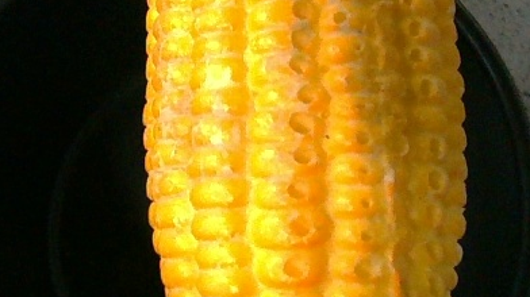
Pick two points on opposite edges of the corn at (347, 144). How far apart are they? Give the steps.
Real span ≈ 4.5 cm
Edges: (146, 144), (464, 144)
Span in the image = 464 - 146 = 318 px
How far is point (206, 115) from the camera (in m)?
0.070
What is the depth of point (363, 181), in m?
0.066
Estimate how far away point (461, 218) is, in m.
0.075
